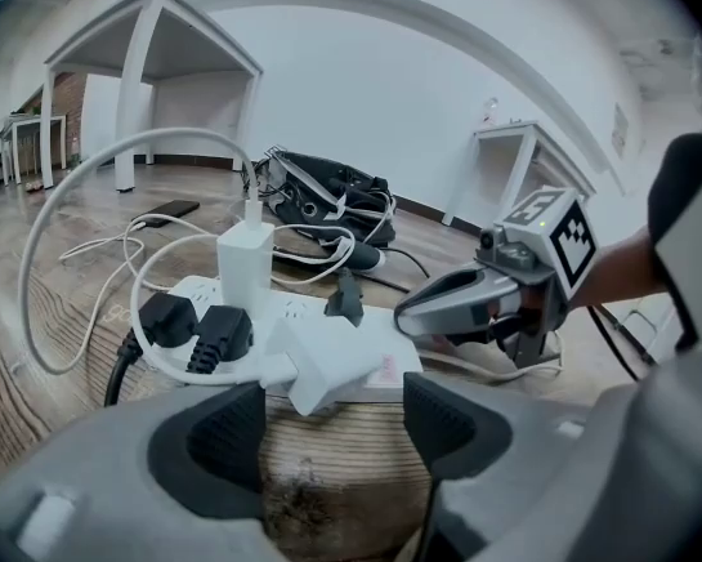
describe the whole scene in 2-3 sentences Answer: Gripper jaws frame the bottom of the view, with a white power strip just beyond them holding black plugs and white charger blocks with looping white cables. Another gripper with a black-and-white marker on it is at the strip's right end, with a person's arm behind it. Further back are a dark bag on the wood-look floor, white tables and a white wall.
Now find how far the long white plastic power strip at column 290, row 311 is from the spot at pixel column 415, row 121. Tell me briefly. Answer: About 153 cm, straight-line.
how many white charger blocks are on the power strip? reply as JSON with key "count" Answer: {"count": 2}
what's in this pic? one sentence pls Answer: A wrist or gripper camera view of a white power strip with several plugs and chargers in it, with a second gripper reaching in from the right.
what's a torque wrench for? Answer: It tightens a bolt or nut to a specific torque.
